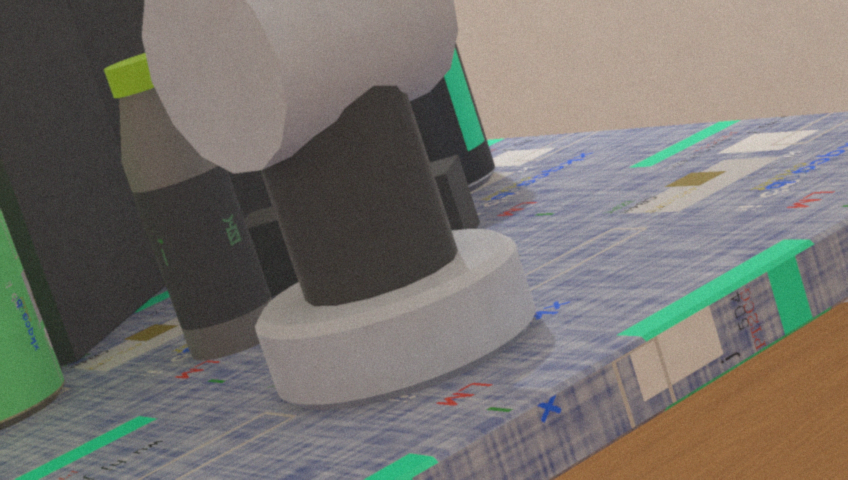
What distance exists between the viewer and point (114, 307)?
100.3cm

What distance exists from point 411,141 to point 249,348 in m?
0.170

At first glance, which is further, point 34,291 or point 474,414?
point 34,291

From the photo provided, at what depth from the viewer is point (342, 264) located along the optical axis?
75.0cm

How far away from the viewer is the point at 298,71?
70.9 cm

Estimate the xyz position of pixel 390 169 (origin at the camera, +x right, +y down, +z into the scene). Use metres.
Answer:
(-0.013, -0.027, 0.746)

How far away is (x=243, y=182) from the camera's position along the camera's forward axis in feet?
3.687

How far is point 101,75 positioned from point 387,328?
1.246 ft

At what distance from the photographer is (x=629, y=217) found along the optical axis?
89.5 centimetres

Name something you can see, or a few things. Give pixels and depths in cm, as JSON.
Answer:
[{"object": "bottle", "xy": [189, 222], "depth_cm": 86.9}]

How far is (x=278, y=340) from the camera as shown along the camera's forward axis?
753 millimetres

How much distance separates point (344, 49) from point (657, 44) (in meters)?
2.874

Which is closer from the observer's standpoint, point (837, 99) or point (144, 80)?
point (144, 80)

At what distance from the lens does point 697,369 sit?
732 mm

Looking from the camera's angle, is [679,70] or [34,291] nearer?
[34,291]

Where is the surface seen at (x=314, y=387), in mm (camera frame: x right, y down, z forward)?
(-41, 56, 748)

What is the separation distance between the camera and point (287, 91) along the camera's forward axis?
2.321 ft

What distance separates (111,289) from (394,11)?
324 millimetres
